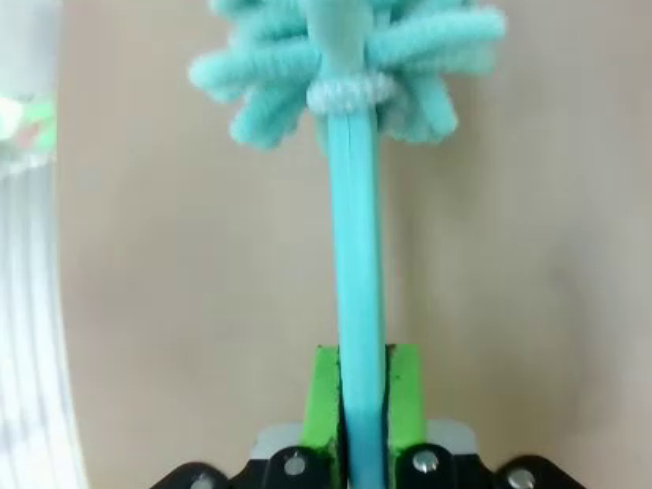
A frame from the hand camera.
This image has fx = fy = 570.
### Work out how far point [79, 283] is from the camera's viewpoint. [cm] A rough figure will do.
about 31 cm

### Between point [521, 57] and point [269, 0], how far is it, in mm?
about 188 mm

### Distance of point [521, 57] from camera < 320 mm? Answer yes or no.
yes

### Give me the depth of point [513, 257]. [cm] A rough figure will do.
about 25 cm

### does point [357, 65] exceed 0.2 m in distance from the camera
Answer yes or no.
no

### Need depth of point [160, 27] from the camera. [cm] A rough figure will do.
about 31 cm

